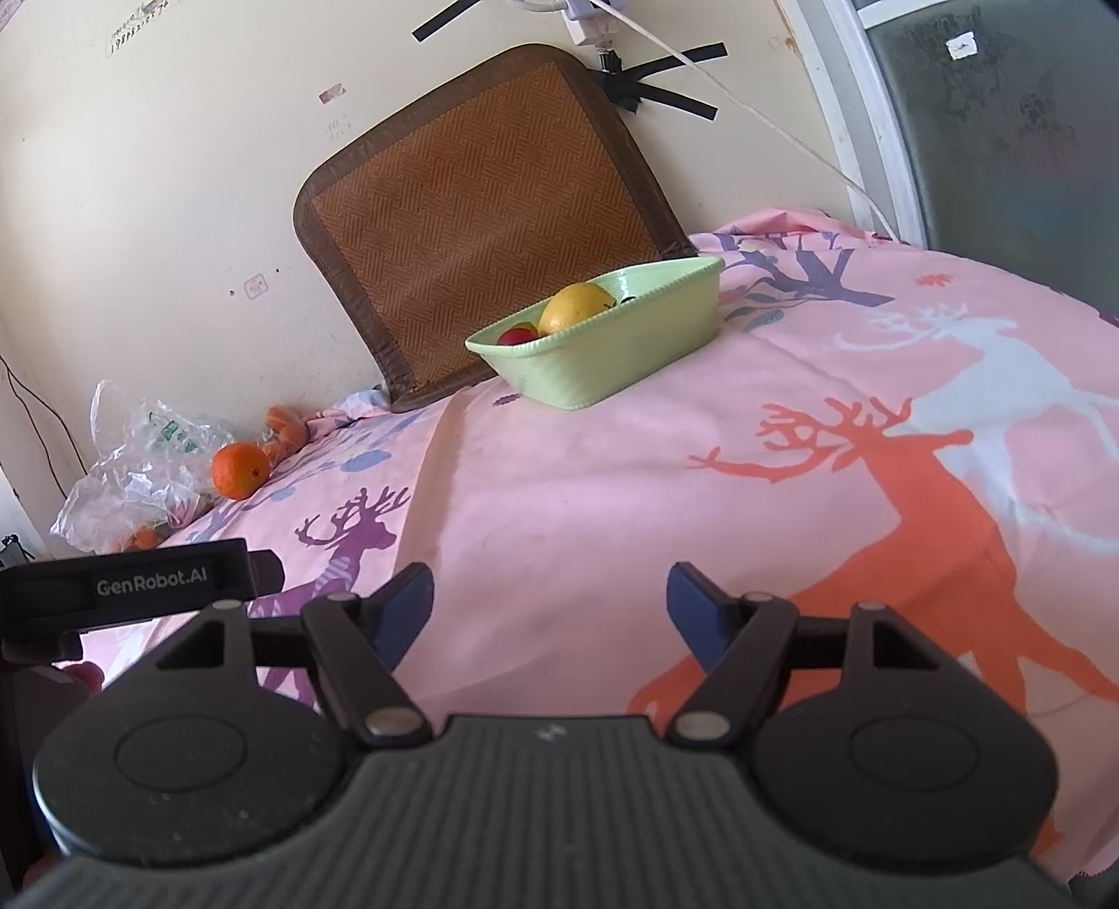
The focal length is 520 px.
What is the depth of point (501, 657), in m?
0.17
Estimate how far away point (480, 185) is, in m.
0.52
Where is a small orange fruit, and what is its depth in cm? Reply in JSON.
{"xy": [238, 471], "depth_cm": 47.6}
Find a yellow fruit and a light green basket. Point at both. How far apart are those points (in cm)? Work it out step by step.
Yellow fruit: pixel (580, 301), depth: about 35.4 cm
Light green basket: pixel (573, 367), depth: about 31.0 cm
Offset in the image plane: about 5.4 cm
Depth offset = 35.4 - 31.0 = 4.4 cm
Straight-line distance = sqrt(offset in the image plane^2 + depth offset^2) = sqrt(5.4^2 + 4.4^2) = 7.0 cm
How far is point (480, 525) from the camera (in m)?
0.25
